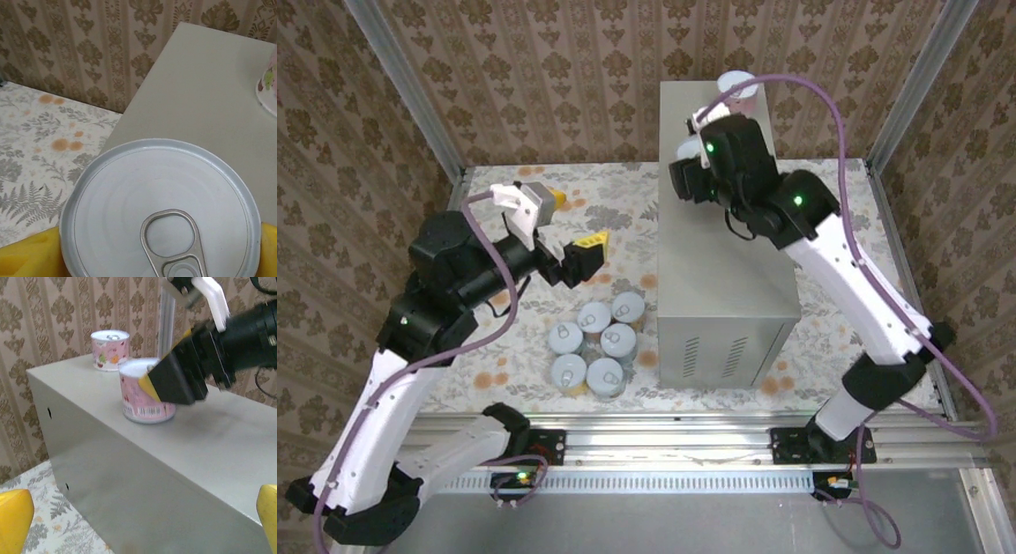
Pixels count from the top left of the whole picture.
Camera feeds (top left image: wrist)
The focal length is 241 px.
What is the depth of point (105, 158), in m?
0.105
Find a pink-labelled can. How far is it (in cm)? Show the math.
Location: (160, 221)
Opposite edges: (61, 216), (259, 216)
Apparent size = 259 - 61 = 198 px
Real size ≈ 7.4 cm
Depth = focal length * real size / apparent size = 241 * 7.4 / 198 = 9.0 cm
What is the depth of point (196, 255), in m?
0.083
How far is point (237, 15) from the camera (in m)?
0.411
